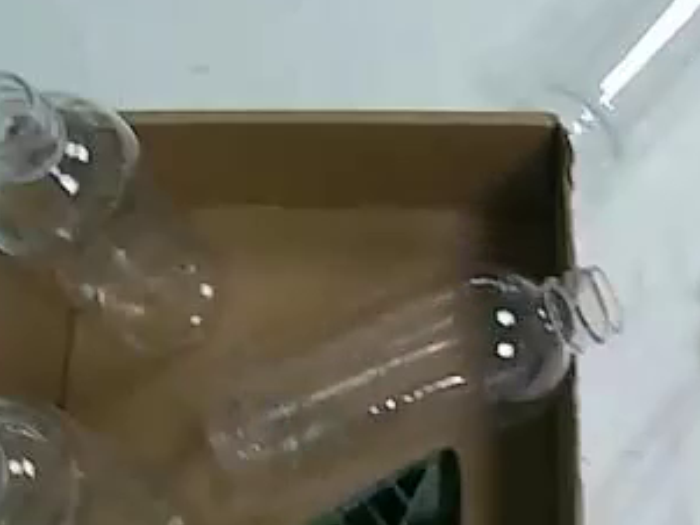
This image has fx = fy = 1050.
> How far away from the viewer does the spot at pixel (356, 291) sit, in inches?
Approx. 13.3 inches
> From this vantage point, how far off is the spot at pixel (424, 231), in inches?
Approx. 13.5 inches
> Checking: how far is the spot at pixel (424, 231) from the tilted bottle at (380, 382), in inches?
Approx. 2.1 inches
> Give me the depth of the spot at pixel (505, 91). Answer in inches.
Approx. 14.3 inches
> Find the distance between the tilted bottle at (380, 382) and the camera. Answer in inches.
Approx. 12.7 inches
> Calculate the distance from the spot at pixel (510, 477) to the spot at pixel (326, 187). Answer in inches.
Approx. 4.3 inches
> What is the distance between the camera and the spot at pixel (559, 363), in inches?
Approx. 12.0 inches
